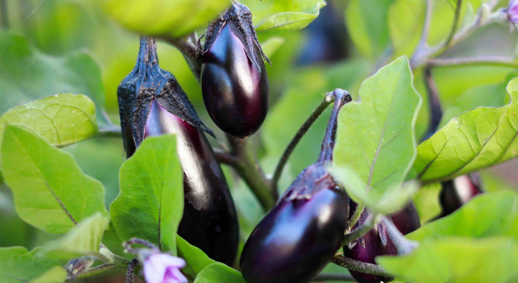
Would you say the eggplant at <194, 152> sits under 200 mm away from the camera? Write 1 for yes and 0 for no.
0
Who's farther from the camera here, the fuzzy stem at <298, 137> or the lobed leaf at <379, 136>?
the fuzzy stem
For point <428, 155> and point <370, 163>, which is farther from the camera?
point <428, 155>
